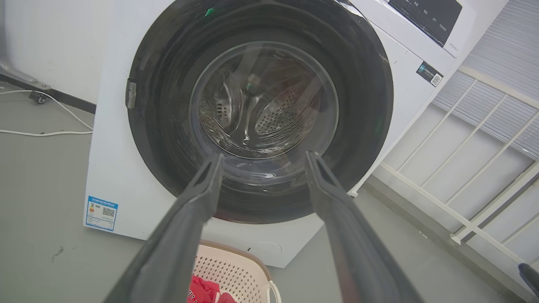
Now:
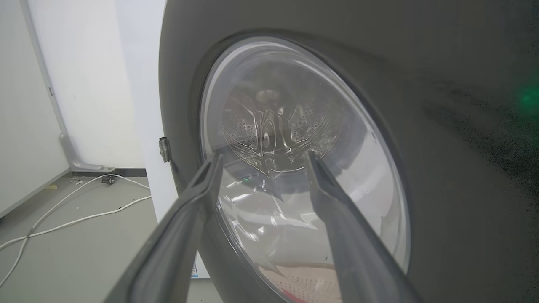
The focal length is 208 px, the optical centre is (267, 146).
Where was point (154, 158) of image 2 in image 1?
[113, 97]
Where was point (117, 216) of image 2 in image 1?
[36, 142]
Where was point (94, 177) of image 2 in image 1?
[20, 88]
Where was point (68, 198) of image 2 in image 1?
out of view
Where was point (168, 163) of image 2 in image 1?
[130, 109]
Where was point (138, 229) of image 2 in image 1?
[58, 164]
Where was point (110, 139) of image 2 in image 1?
[57, 54]
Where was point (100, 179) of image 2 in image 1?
[28, 93]
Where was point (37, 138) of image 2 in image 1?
out of view
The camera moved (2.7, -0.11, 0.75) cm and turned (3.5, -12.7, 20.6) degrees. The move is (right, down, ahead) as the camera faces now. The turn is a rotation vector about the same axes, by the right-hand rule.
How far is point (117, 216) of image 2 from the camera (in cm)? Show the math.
In image 1: (36, 142)
Lens distortion: too large to triangulate
Depth by eye ≈ 85.8 cm
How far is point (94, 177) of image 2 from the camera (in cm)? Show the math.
In image 1: (20, 88)
Lens distortion: too large to triangulate
Depth by eye ≈ 108.9 cm
